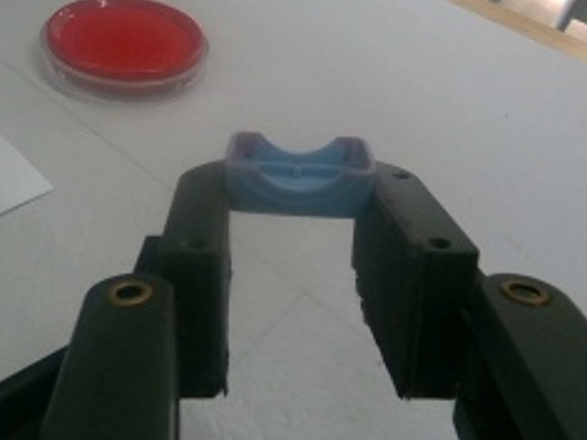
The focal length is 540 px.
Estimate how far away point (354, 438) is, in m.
0.15
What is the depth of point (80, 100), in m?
0.24
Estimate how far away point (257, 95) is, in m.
0.27
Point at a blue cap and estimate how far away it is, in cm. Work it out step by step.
Position in the image: (299, 175)
Edge pixels: (224, 171), (373, 179)
Apparent span = sqrt((373 - 224)^2 + (179 - 171)^2) = 149 px
True span: about 2.3 cm
Depth = focal length * true span / apparent span = 540 * 2.3 / 149 = 8.3 cm
